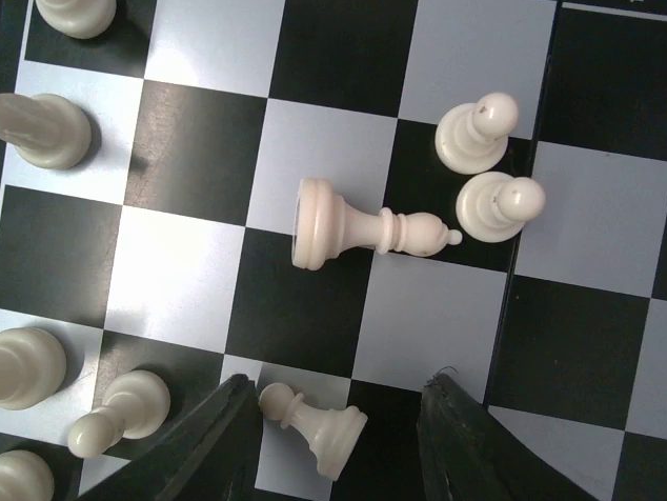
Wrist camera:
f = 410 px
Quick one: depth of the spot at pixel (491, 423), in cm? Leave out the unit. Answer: 6.5
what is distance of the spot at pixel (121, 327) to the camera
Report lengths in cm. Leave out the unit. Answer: 10.3
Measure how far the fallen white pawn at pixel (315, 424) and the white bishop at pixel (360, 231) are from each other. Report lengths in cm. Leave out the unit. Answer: 4.7
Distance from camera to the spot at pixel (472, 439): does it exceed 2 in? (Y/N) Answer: Y
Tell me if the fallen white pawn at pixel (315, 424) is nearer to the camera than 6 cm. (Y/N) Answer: N
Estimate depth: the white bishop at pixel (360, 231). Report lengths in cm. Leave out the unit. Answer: 8.7
